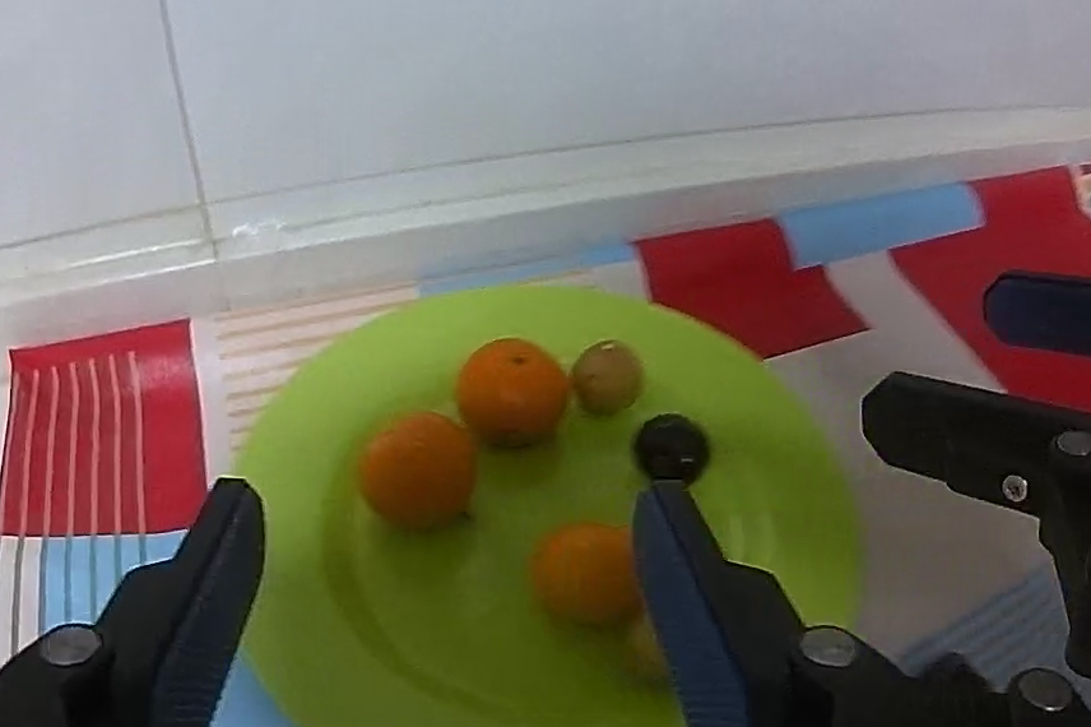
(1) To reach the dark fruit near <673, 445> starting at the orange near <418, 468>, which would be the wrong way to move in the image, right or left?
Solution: Left.
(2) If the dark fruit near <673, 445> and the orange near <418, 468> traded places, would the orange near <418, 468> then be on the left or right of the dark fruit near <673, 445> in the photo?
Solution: Right.
